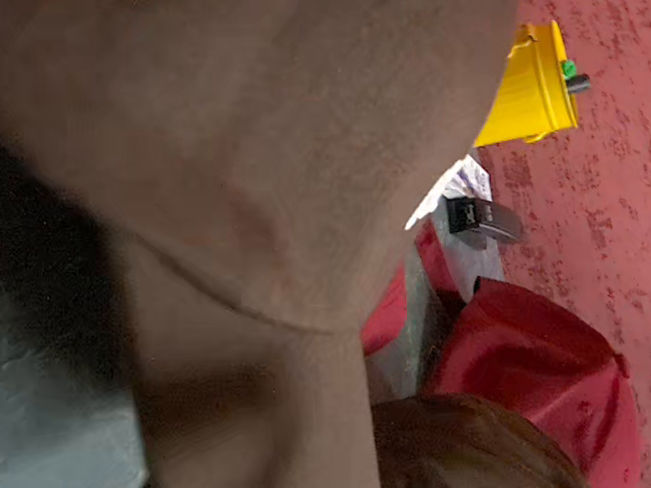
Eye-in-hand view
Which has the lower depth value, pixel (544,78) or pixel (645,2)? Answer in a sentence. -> That's pixel (544,78).
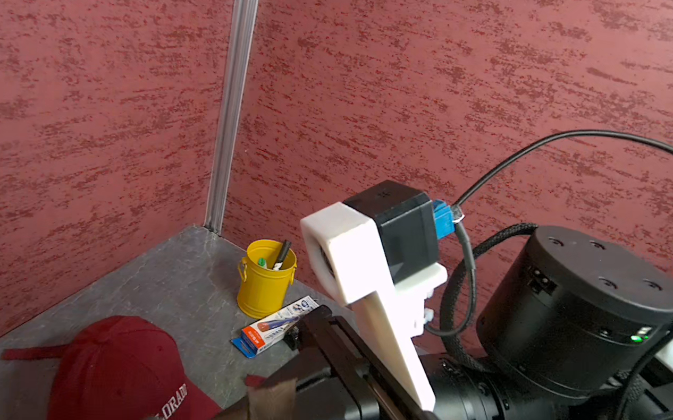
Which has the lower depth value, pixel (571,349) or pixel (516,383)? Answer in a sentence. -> That's pixel (571,349).
